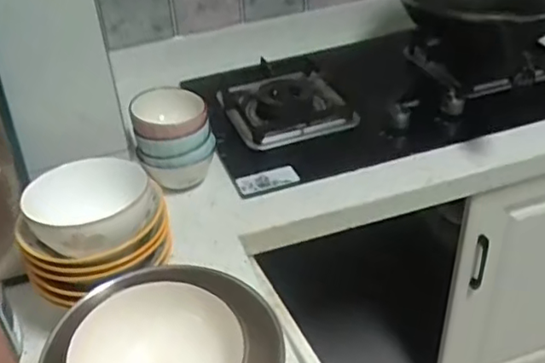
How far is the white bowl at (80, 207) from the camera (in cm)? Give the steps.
Edges: (20, 207), (154, 207)
Physical span: about 16.4 cm
Span in pixels = 154 - 20 = 134 px
Focal length: about 620 px
Depth = focal length * physical span / span in pixels = 620 * 16.4 / 134 = 75.9 cm
